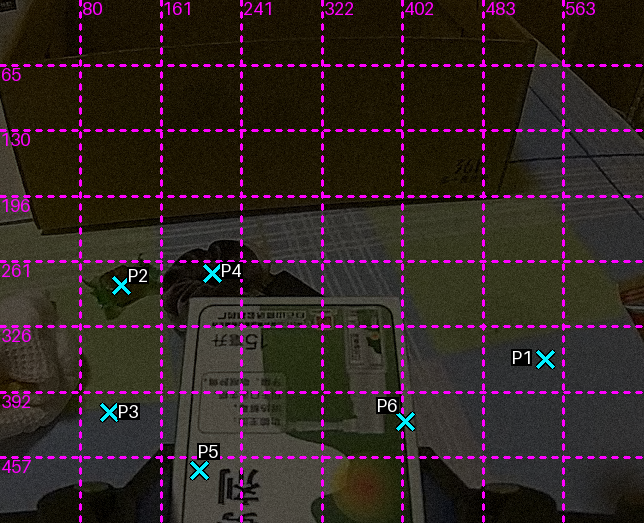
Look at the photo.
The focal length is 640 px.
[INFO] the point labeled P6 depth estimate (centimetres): 14.0
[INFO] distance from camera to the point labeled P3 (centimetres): 31.7
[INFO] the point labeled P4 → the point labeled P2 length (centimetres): 6.0
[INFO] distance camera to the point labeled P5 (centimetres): 13.0
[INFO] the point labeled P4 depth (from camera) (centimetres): 35.4
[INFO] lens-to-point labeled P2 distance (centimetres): 36.9
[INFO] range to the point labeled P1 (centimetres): 36.2
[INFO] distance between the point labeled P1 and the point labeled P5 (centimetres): 28.2
